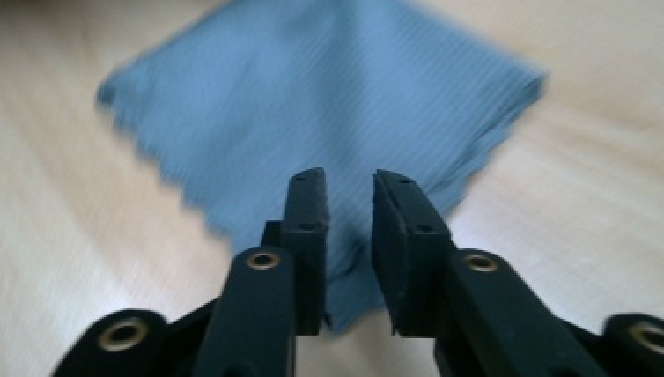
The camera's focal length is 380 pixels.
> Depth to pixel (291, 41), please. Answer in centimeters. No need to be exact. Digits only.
16
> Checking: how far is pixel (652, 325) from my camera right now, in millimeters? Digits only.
60
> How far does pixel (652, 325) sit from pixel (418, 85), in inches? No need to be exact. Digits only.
4
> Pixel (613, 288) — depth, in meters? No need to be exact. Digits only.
0.12
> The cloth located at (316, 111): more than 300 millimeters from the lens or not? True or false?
false
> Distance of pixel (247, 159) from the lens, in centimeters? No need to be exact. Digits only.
14
